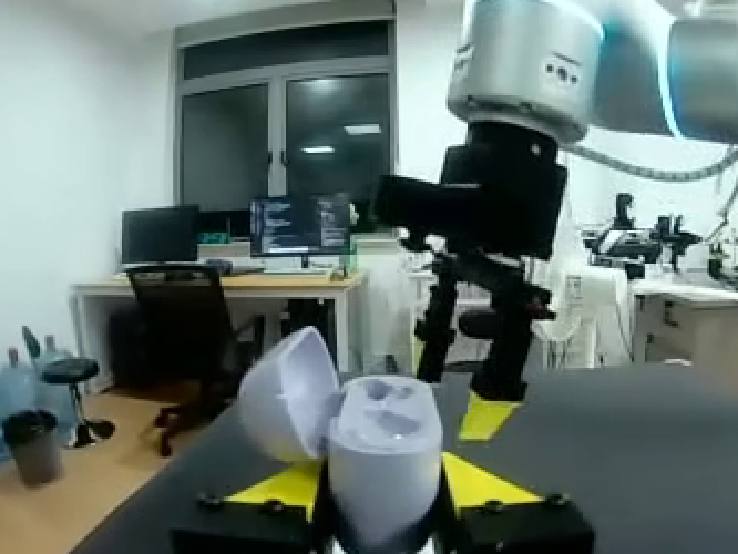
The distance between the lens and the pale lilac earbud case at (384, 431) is 95 millimetres.
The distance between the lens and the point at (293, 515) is 81 millimetres.
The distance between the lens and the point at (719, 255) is 1986 millimetres.
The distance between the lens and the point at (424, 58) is 2742 millimetres.
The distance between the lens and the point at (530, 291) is 246 millimetres.
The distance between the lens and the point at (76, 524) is 1254 millimetres.
